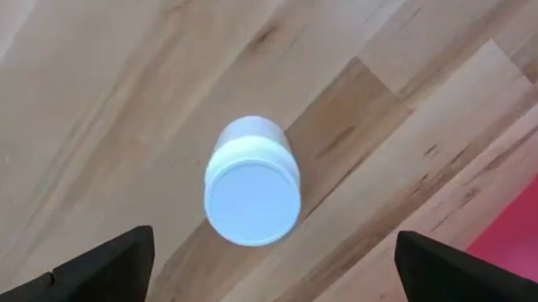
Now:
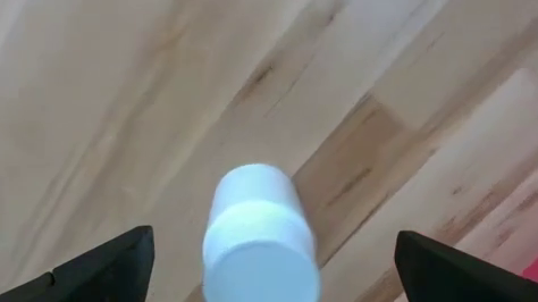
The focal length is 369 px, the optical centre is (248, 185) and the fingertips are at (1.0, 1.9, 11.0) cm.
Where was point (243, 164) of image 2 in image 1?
[243, 115]
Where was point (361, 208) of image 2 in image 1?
[345, 162]
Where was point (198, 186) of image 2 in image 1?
[202, 135]
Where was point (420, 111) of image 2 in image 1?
[400, 76]
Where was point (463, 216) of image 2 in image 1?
[435, 173]
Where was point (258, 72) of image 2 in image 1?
[261, 32]
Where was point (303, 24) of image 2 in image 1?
out of view
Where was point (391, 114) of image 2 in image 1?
[375, 76]
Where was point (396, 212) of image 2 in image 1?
[376, 168]
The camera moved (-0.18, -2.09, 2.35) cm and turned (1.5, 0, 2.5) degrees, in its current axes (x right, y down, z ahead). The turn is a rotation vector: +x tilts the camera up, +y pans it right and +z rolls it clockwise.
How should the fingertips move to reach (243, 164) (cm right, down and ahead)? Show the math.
In image 1: (243, 115)
Lens distortion: small
Without the rotation = (243, 115) rotated by (-1.5, 0, -2.5) degrees = (240, 125)
Parallax in y = 125 − 164 = -39 px
Pixels from centre = 125 − 185 = -60 px
Depth = (focal length × move down − pixels from centre × move ahead) ÷ parallax = (369 × (-2.09) − (-60) × 2.35) ÷ (-39) = (-771.21 − (-141)) ÷ (-39) = -630.21 ÷ (-39) = 16.2 cm
Right of the camera = (x − centre x) × depth ÷ focal length = (243 − 248) × 16.2 ÷ 369 = -0.2 cm
Down from the camera = (y − centre y) × depth ÷ focal length = (164 − 185) × 16.2 ÷ 369 = -0.9 cm
From the fingertips = (right, down, depth) − fingertips = (-0.2, -0.9, 16.2) − (1.0, 1.9, 11.0) = (-1.2, -2.8, 5.2) cm
Between the fingers? no
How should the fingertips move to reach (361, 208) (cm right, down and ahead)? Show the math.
In image 1: (345, 162)
Lens distortion: small
Without the rotation = (345, 162) rotated by (-1.5, 0, -2.5) degrees = (344, 167)
Parallax in y = 167 − 208 = -41 px
Pixels from centre = 167 − 185 = -18 px
Depth = (focal length × move down − pixels from centre × move ahead) ÷ parallax = (369 × (-2.09) − (-18) × 2.35) ÷ (-41) = (-771.21 − (-42.3)) ÷ (-41) = -728.91 ÷ (-41) = 17.8 cm
Right of the camera = (x − centre x) × depth ÷ focal length = (361 − 248) × 17.8 ÷ 369 = 5.5 cm
Down from the camera = (y − centre y) × depth ÷ focal length = (208 − 185) × 17.8 ÷ 369 = 1.1 cm
From the fingertips = (right, down, depth) − fingertips = (5.5, 1.1, 17.8) − (1.0, 1.9, 11.0) = (4.5, -0.8, 6.8) cm
Between the fingers? no
